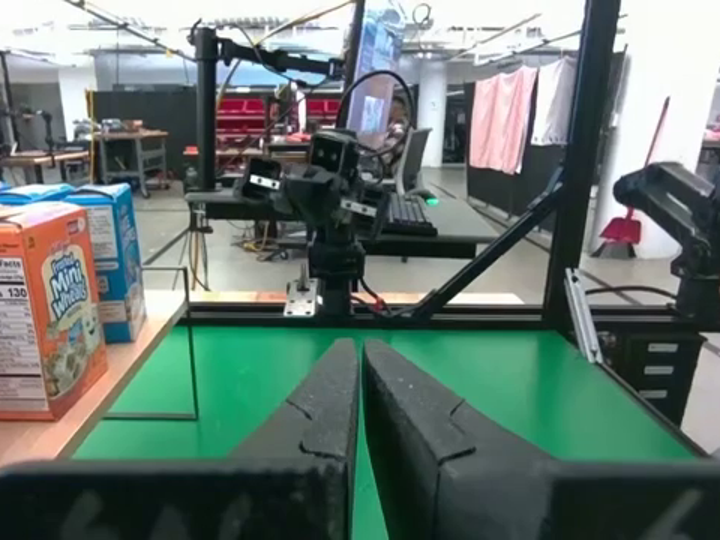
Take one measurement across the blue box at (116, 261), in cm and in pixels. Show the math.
Real span ≈ 12.6 cm
Endpoints: (95, 186), (137, 333)
Span in pixels = sqrt((137 - 95)^2 + (333 - 186)^2) = 153 px
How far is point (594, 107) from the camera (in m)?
0.68
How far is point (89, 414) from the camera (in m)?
0.31
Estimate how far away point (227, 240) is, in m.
4.63
